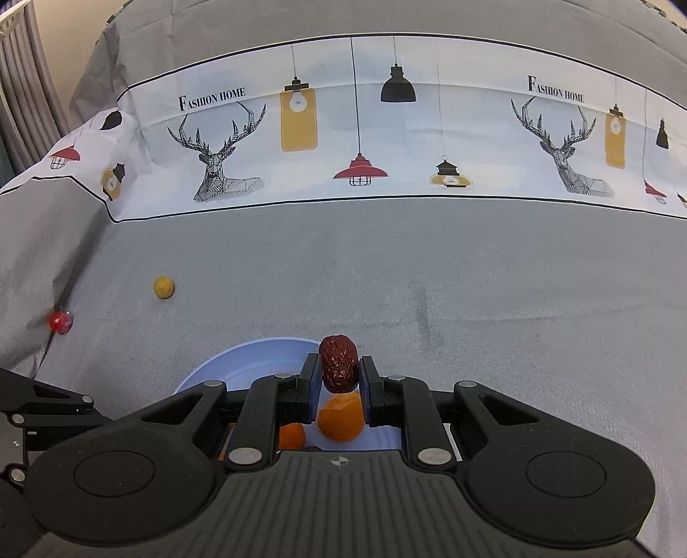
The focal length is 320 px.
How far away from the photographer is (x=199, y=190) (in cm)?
50.5

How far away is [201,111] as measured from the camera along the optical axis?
487 mm

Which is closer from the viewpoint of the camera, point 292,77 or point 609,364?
point 609,364

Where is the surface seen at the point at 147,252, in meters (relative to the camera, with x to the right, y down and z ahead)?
(-0.283, -0.050, 0.413)

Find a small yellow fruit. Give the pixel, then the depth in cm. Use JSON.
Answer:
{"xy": [163, 286], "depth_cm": 34.1}

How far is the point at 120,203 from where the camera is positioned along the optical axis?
484 mm

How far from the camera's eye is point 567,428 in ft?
0.186

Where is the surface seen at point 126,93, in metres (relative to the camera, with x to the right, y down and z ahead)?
(-0.435, -0.394, 0.459)

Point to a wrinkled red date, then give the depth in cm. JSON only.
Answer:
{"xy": [338, 363], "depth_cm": 13.4}

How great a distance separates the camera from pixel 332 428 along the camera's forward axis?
212mm

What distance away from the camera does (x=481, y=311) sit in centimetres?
29.2

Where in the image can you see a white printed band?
(387, 129)

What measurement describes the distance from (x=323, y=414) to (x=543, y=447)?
18.4 centimetres

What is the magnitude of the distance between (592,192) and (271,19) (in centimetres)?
62.5

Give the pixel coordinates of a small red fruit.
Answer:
(59, 322)

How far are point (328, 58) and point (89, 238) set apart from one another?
496 millimetres

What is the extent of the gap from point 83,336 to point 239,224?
272 mm

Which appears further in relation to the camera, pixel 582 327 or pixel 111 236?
pixel 111 236

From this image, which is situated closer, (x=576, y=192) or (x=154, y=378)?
(x=154, y=378)

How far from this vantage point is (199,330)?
0.314 meters

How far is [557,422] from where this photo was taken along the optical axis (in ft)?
0.200
